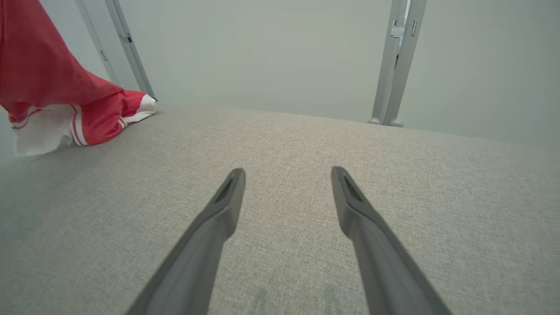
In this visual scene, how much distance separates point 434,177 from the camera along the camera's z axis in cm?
24.2

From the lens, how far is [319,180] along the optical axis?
0.25 metres

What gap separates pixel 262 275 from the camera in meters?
0.17

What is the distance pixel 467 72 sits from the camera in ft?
1.73

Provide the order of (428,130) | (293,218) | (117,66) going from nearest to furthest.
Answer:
(293,218), (428,130), (117,66)

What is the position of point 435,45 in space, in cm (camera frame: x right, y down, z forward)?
(38.6, -27.8, 52.4)

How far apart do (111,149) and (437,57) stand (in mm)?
741

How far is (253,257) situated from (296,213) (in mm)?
58

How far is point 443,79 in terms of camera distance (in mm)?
554

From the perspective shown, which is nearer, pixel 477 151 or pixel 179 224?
pixel 179 224

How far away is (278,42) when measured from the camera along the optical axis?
662 millimetres

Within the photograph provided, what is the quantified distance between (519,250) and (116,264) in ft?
1.12

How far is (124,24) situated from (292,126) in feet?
3.06

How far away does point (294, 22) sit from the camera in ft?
2.02

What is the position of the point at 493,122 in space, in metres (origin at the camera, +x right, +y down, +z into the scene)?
(0.572, -0.092, 0.559)

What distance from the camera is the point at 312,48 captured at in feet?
2.08

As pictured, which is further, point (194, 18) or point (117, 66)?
point (117, 66)

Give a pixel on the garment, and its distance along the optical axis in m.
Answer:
[57, 91], 0.303 m

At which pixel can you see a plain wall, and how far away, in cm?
[262, 53], 70.1 cm
